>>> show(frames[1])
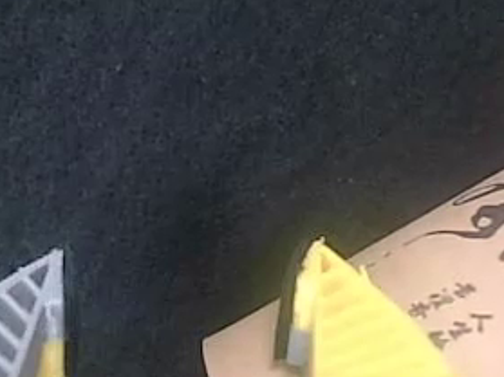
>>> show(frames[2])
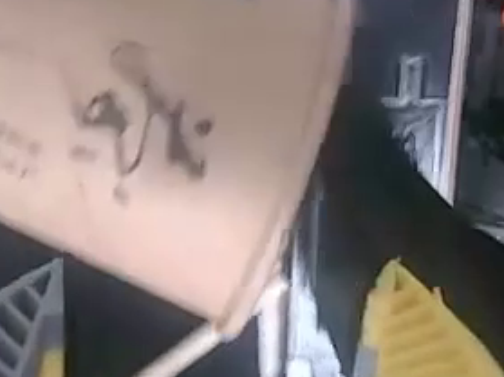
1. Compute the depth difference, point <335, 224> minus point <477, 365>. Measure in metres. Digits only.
0.103
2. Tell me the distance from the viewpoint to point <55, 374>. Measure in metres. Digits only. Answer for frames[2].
0.116
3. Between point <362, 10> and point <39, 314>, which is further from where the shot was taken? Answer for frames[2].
point <362, 10>
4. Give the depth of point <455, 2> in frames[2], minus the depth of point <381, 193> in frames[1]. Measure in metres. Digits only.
0.035
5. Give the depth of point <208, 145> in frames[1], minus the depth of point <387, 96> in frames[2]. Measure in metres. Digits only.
-0.049
